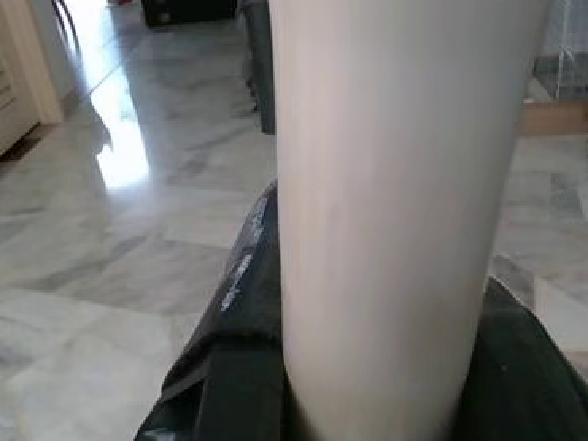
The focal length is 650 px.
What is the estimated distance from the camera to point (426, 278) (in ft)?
0.190

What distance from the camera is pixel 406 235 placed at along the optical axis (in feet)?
0.185

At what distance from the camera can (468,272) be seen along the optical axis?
6.0 cm

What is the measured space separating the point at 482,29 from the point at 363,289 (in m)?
0.025

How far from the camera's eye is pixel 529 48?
6.0 centimetres

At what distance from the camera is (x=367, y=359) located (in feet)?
0.202

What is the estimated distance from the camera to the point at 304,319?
0.063 m

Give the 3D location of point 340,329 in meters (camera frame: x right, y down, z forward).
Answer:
(0.004, 0.010, 0.061)

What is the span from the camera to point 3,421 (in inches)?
45.85

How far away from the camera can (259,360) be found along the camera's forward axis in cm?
6.7

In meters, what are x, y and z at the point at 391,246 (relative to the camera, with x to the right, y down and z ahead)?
(0.009, 0.002, 0.057)

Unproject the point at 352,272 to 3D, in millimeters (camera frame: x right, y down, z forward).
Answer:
(5, 5, 58)

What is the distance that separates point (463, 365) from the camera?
0.066 meters
